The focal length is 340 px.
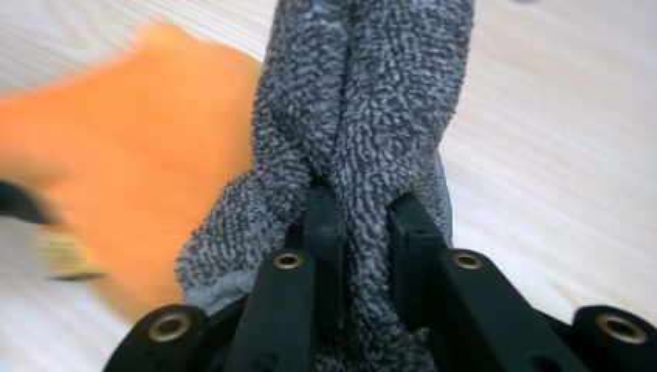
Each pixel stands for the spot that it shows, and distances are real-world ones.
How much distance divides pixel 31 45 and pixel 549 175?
38.2 cm

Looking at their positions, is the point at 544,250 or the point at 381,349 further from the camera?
the point at 544,250

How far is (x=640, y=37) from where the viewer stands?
29.6cm

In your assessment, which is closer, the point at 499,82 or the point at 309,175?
the point at 309,175

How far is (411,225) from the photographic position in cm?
7.7

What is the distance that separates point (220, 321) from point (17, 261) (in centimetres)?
19.0

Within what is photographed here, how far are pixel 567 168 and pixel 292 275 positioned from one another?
0.243 meters

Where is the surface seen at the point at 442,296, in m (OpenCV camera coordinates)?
(0.023, 0.022, 0.067)

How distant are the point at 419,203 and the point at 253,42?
0.225 metres

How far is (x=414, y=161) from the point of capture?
0.086 m

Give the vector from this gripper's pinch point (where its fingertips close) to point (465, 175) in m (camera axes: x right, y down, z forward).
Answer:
(0.083, -0.013, 0.112)

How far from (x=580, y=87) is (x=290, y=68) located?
0.914ft

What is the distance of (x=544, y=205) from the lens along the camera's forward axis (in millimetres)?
220

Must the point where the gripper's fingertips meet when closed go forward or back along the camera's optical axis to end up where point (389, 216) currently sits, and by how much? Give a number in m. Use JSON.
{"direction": "back", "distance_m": 0.029}

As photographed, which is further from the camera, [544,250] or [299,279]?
[544,250]

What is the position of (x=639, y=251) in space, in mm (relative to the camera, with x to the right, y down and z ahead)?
(196, 42, 211)

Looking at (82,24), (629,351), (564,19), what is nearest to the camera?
(629,351)

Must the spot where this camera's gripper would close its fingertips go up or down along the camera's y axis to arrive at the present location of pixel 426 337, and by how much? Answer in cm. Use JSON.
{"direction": "down", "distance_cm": 2.9}

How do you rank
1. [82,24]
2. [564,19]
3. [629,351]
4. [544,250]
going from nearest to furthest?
[629,351]
[544,250]
[82,24]
[564,19]

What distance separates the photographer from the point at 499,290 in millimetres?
61

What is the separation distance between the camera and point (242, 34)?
0.863 ft

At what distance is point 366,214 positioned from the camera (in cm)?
8.5

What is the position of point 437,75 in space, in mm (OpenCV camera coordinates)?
(28, -28, 85)

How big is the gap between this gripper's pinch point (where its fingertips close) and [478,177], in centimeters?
14.5

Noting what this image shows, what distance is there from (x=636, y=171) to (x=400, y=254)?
25.9cm

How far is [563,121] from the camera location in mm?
250

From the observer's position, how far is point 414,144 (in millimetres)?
86
